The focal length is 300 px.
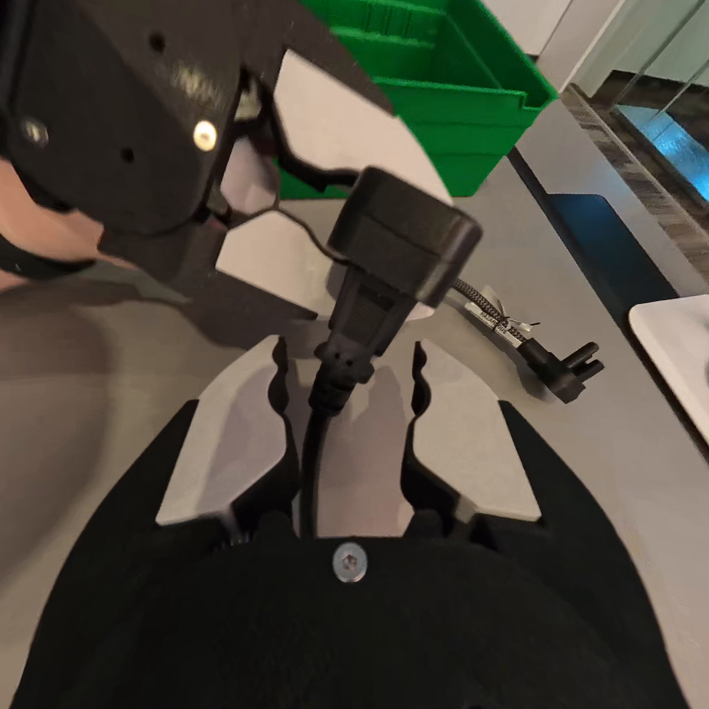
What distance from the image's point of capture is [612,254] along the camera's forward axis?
34.5 cm

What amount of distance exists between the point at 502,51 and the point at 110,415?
1.444ft

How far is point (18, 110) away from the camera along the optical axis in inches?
3.07

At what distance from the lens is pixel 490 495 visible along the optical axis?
0.212 feet

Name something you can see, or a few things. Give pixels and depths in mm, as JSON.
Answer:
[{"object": "smooth grey bench", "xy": [575, 441], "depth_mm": 233}]

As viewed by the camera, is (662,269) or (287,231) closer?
(287,231)

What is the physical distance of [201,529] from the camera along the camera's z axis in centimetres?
5.9

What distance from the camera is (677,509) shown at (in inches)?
8.88

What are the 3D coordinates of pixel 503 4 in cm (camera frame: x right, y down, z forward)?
(105.6, -248.1, 210.7)

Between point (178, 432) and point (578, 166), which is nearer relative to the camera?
point (178, 432)

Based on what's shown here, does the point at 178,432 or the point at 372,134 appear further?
the point at 372,134

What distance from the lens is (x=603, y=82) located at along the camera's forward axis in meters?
2.44

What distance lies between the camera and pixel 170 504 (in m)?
0.06

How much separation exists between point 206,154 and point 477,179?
30.4cm

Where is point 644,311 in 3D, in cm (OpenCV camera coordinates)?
(29.9, -4.4, 30.7)

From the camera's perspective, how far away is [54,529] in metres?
0.15

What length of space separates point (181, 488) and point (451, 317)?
0.24m

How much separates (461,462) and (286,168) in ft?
0.37
